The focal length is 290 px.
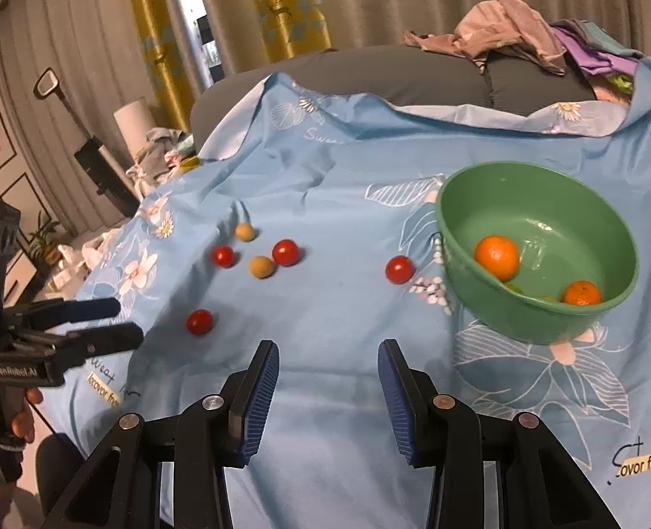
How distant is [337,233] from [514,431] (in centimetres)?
31.8

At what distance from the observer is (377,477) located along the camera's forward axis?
154 millimetres

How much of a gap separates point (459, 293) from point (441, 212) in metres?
0.071

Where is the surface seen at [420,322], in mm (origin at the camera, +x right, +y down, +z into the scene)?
(73, 45, 215)

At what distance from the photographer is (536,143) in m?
0.437

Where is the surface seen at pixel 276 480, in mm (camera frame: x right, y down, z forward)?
(-35, 152, 164)

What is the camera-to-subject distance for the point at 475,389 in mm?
186

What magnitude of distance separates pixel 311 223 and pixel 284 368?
20.9 cm

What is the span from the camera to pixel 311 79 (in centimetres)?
56.4

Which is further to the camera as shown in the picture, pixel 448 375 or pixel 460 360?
pixel 460 360

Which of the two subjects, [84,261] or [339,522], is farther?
[84,261]

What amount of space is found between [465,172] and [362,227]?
142mm

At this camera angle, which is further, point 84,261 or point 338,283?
point 84,261

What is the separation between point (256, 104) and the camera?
0.608 meters

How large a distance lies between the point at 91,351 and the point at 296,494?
0.529 ft

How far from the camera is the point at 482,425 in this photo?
6.6cm

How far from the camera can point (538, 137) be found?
43.9 cm

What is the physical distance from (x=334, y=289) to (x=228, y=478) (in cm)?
20.5

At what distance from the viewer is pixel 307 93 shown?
53.4 cm

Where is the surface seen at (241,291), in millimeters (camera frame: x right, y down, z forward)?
(-96, 31, 326)

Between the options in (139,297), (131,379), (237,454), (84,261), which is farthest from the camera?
(84,261)

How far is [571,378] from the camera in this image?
0.162 metres

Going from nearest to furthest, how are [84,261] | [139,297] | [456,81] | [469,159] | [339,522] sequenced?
1. [339,522]
2. [139,297]
3. [469,159]
4. [456,81]
5. [84,261]
